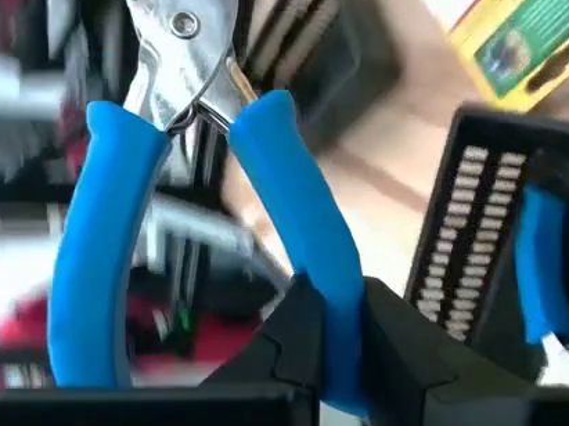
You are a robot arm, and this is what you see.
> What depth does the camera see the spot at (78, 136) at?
around 49.0 cm
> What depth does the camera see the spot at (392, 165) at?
around 31.3 cm
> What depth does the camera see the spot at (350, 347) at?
around 8.8 cm
